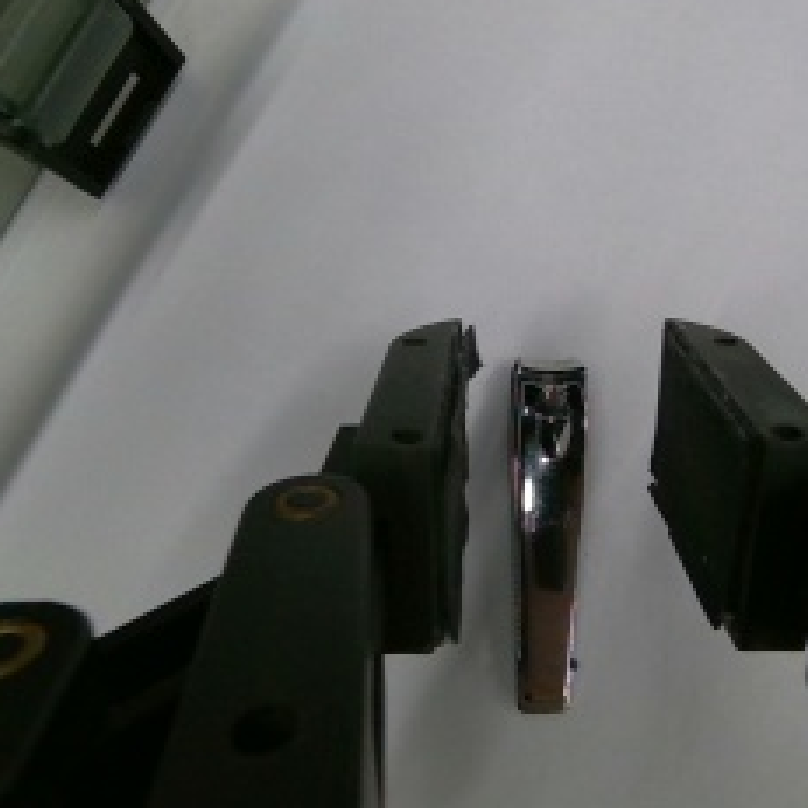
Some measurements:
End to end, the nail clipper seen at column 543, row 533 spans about 56 millimetres.
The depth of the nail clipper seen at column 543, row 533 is 119 millimetres.
